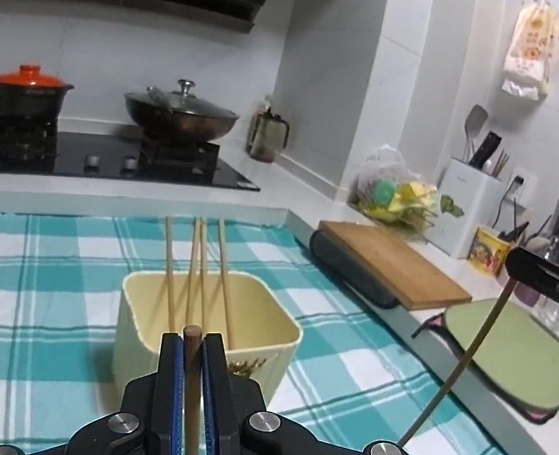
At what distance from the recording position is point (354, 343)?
60.0 centimetres

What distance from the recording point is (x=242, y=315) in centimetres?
44.3

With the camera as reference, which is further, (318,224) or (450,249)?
(450,249)

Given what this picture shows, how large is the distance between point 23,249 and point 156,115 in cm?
49.2

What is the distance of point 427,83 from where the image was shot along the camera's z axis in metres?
1.072

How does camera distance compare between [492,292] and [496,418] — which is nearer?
[496,418]

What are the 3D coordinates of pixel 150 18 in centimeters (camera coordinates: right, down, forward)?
(-37.7, -68.4, 108.6)

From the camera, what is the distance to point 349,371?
1.746ft

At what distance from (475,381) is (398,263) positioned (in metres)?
0.309

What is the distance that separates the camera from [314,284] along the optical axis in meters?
0.750

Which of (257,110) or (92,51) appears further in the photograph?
(257,110)

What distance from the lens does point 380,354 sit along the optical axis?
23.35 inches

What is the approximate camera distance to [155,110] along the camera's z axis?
88.4 cm

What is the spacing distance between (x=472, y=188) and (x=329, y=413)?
2.520 ft

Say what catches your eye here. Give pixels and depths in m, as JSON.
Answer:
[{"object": "wok", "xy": [181, 118], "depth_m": 0.901}, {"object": "cream bin", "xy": [283, 324], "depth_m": 0.397}, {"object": "red-lidded pot", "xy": [26, 93], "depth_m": 0.718}]

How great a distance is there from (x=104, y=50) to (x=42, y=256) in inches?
32.27

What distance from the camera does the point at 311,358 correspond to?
52.9 centimetres

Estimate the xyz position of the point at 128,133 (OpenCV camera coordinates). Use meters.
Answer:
(-0.483, -0.314, 1.185)
